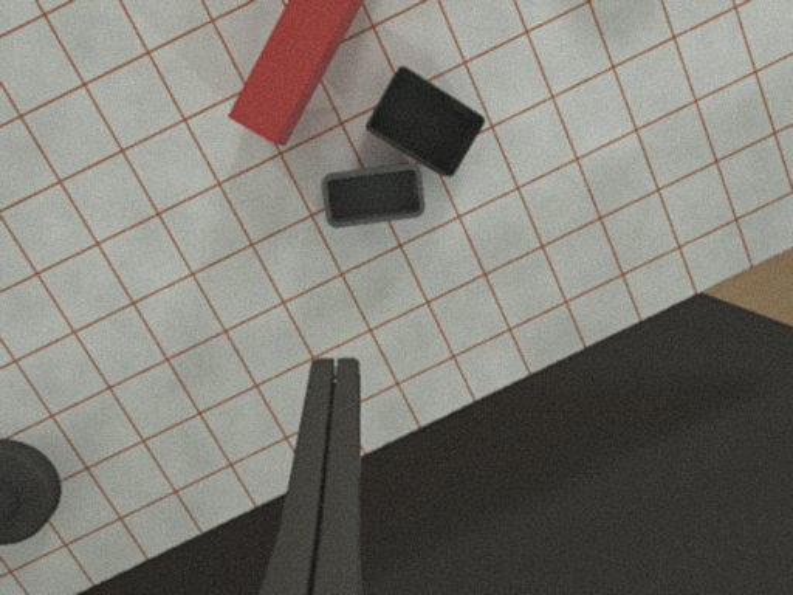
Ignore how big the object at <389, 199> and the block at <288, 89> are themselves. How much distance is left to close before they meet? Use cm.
3.9 cm
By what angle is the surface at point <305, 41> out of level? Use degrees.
0°
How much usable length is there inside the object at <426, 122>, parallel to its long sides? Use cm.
7.4 cm
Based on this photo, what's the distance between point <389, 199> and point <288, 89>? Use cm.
13.6 cm
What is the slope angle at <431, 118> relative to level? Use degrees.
0°
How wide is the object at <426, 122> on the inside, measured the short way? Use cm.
4.9 cm
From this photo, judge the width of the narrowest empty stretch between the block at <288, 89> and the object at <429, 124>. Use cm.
4.7 cm
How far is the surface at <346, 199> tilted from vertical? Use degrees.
90°
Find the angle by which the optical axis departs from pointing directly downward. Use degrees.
13°
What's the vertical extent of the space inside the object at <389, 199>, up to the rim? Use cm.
3.4 cm
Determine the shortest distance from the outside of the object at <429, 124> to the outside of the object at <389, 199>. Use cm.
0.5 cm
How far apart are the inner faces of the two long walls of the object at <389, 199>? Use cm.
3.3 cm
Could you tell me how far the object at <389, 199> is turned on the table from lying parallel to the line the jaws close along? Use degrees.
6°
